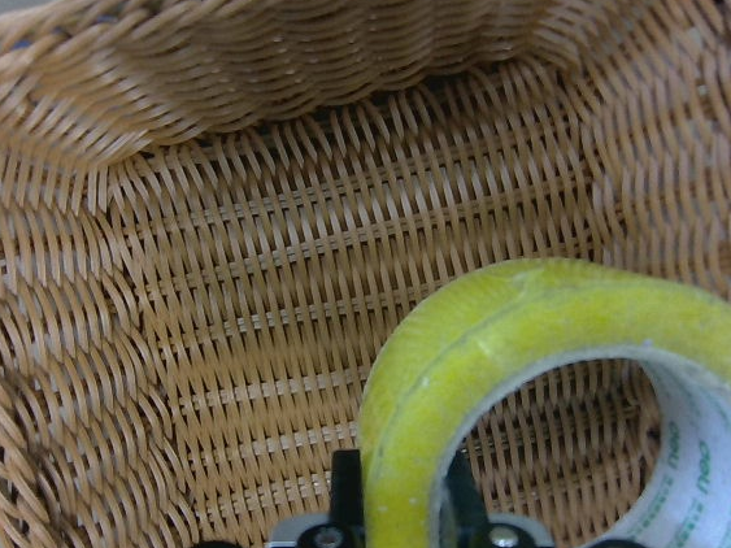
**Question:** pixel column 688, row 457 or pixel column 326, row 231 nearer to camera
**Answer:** Pixel column 688, row 457 is closer.

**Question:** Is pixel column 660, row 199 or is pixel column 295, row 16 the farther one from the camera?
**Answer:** Pixel column 660, row 199, it's more distant.

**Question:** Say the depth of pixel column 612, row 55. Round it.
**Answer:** Roughly 20 cm.

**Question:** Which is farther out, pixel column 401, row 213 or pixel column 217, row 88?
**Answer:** It's pixel column 401, row 213.

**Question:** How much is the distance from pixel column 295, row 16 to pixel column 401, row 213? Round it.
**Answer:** Roughly 8 cm.

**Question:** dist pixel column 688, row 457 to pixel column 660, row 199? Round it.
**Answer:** Approximately 8 cm.

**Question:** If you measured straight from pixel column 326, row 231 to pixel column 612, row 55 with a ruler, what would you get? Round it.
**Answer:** 11 cm or so.

